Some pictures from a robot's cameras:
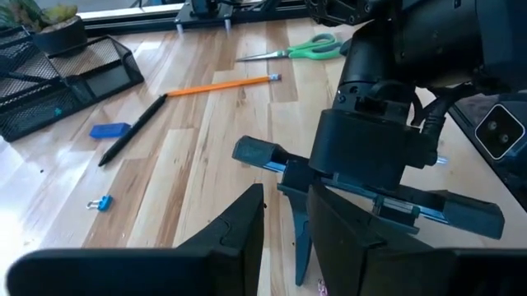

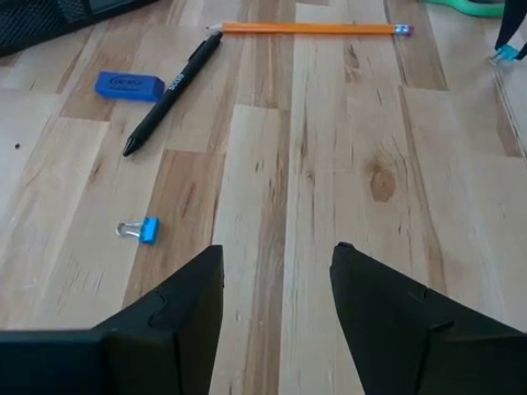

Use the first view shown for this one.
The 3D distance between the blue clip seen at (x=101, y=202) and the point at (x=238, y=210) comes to 252 mm.
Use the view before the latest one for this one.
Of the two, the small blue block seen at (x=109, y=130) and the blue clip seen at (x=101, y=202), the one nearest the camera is the blue clip.
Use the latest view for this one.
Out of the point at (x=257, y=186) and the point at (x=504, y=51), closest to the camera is the point at (x=257, y=186).
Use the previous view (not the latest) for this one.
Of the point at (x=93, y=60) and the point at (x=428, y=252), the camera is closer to the point at (x=428, y=252).
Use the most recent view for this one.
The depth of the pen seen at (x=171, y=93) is 260 mm.
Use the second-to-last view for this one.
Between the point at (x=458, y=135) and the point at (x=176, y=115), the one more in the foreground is the point at (x=458, y=135).
